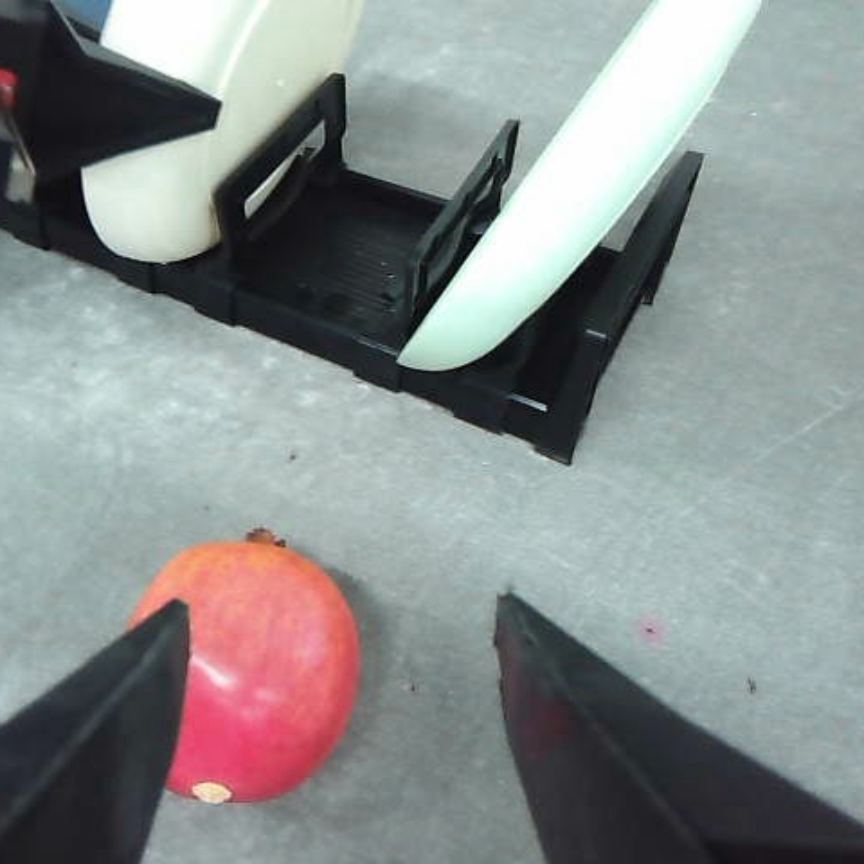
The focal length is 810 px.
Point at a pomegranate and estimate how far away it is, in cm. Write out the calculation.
Position in the image: (254, 668)
Edge pixels: (222, 540), (283, 792)
Apparent span = √((283 - 222)² + (792 - 540)²) = 259 px
Real span ≈ 7.7 cm
Depth = focal length × real span / apparent span = 810 × 7.7 / 259 = 24.1 cm
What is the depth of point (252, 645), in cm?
23.3
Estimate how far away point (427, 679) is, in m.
0.297
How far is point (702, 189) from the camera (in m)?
0.447
